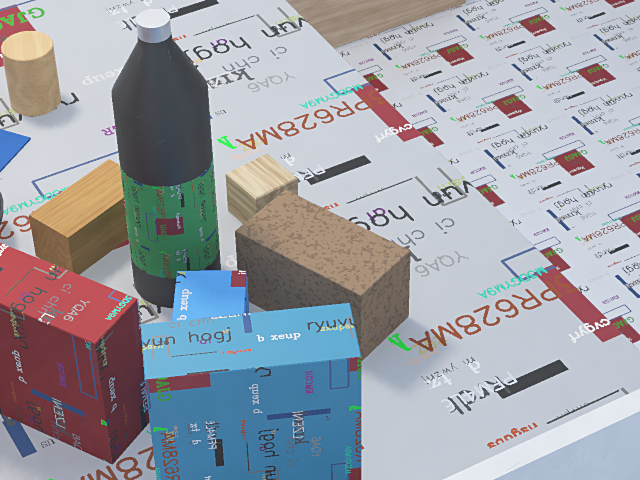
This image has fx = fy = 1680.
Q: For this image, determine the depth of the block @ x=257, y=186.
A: 1.70 m.
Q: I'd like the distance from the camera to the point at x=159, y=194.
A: 1.55 m.
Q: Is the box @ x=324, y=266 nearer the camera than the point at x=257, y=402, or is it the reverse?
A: The point at x=257, y=402.
